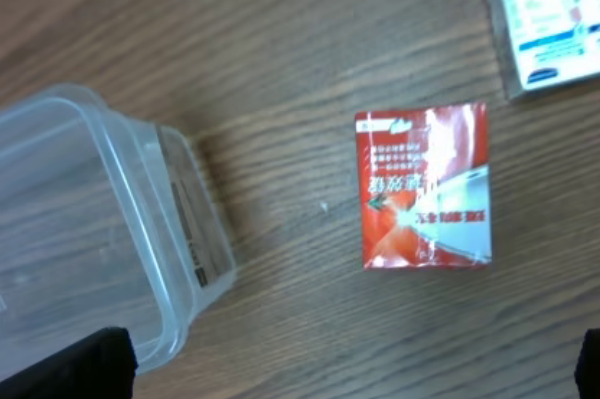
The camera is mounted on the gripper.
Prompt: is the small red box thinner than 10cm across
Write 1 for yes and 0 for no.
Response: 1

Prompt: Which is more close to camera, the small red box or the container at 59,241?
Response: small red box

